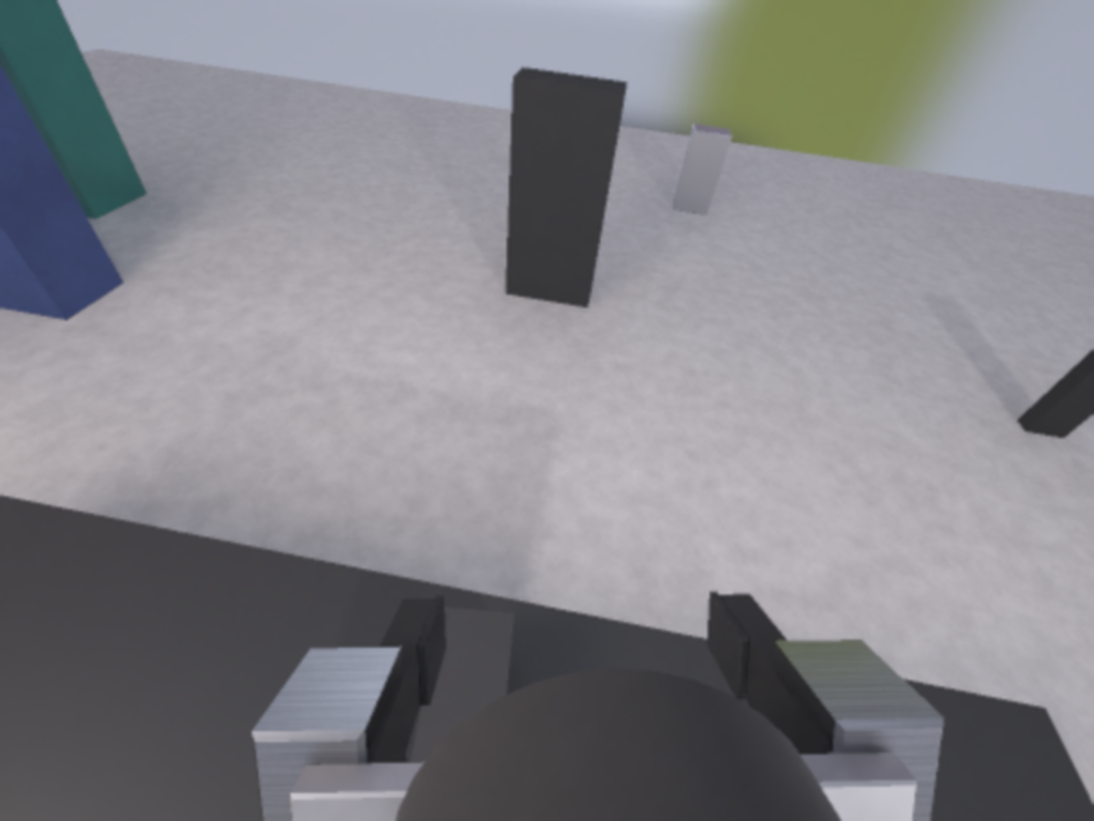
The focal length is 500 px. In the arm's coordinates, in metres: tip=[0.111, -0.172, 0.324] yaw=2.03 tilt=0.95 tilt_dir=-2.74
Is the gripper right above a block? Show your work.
Block: pixel (466, 674)
Where the gripper would land if lowered straight down: (516, 812)
Gap right in the picture ≈ -0.043 m
Gap up in the picture ≈ 0.074 m
Picture right, in the arm's axes = (cos(yaw), sin(yaw)) = (cos(2.03), sin(2.03)) = (-0.443, 0.896)
Picture up, in the arm's axes = (-sin(yaw), cos(yaw)) = (-0.896, -0.443)
Move = gap right × picture right + gap up × picture up = -0.043 × (-0.443, 0.896) + 0.074 × (-0.896, -0.443) = (-0.047, -0.071) m
Goal = tip + move = (0.111, -0.172) + (-0.047, -0.071) = (0.064, -0.243) m
Length of the move = √((-0.047)² + (-0.071)²) = 0.085 m
Lined up (within 0.02 m)? 0.085 ≥ 0.02, so no
